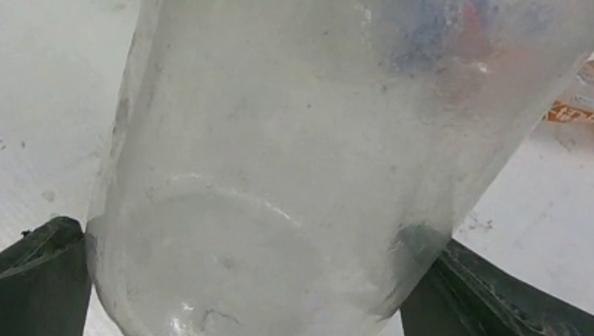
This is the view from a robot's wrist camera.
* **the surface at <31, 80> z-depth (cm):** 40.7
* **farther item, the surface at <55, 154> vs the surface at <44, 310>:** surface at <55, 154>
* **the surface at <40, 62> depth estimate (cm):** 41.5
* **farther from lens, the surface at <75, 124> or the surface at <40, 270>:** surface at <75, 124>
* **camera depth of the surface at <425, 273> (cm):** 13.2
